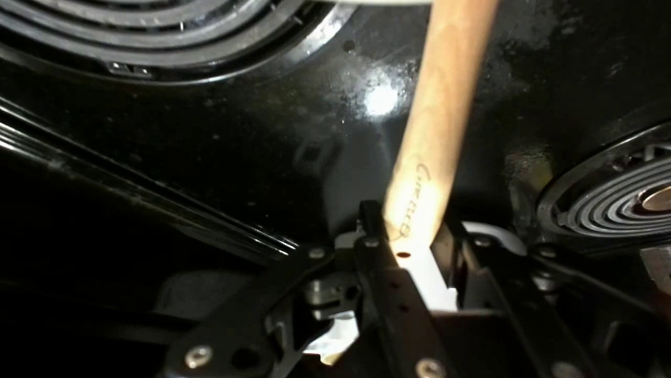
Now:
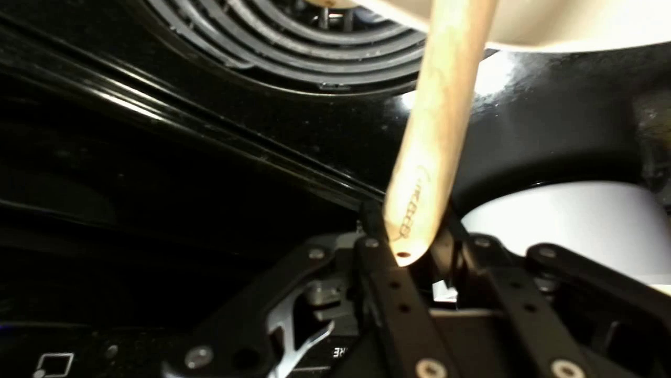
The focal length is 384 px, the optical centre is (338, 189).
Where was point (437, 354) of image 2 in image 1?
on the gripper
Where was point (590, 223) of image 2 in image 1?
hidden
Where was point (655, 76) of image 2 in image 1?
[503, 106]
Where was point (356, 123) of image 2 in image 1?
[177, 127]
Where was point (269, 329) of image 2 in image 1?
on the gripper
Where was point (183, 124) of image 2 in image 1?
out of view
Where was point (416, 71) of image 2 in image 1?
[221, 57]
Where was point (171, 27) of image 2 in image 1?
out of view
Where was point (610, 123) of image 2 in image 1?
[470, 158]
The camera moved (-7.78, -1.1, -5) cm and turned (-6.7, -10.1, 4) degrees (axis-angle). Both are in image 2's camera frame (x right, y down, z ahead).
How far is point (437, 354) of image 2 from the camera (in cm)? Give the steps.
In image 1: it moves with the camera, so can't triangulate
Estimated depth ≈ 7.2 cm
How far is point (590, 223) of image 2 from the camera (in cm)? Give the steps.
In image 1: hidden, so can't triangulate
Estimated depth ≈ 36.4 cm
